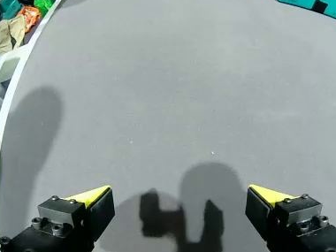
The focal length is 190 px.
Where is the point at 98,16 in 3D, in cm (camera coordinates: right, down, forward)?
(-15.6, -23.8, 34.1)

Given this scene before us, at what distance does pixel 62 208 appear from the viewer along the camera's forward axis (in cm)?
6.6

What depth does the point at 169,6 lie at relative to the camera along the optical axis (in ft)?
1.105

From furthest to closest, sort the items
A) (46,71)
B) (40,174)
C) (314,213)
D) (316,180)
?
(46,71) > (40,174) > (316,180) > (314,213)

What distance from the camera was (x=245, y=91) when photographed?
0.248 metres

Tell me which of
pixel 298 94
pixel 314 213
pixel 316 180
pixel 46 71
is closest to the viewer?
pixel 314 213

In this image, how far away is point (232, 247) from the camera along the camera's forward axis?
0.172 metres

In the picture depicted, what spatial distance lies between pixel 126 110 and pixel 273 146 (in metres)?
0.201

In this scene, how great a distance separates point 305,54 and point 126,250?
440mm

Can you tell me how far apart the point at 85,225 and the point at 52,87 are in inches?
10.98

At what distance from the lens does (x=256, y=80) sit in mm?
255

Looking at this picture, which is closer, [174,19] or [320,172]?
[320,172]

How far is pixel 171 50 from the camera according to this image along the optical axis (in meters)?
0.284

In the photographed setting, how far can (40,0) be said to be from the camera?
0.959 m

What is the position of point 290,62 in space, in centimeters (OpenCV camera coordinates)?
(21.7, -11.4, 26.9)

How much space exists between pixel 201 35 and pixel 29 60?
1.188ft

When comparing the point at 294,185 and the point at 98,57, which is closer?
the point at 294,185

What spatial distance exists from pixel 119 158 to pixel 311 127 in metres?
0.273

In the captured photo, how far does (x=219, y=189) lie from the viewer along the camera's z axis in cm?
20.0

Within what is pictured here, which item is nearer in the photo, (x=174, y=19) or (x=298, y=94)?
(x=298, y=94)

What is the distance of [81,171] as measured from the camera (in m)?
0.216

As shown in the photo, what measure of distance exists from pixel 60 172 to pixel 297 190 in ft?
1.021

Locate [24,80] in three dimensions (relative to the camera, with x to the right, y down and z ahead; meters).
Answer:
(-0.287, -0.087, 0.287)
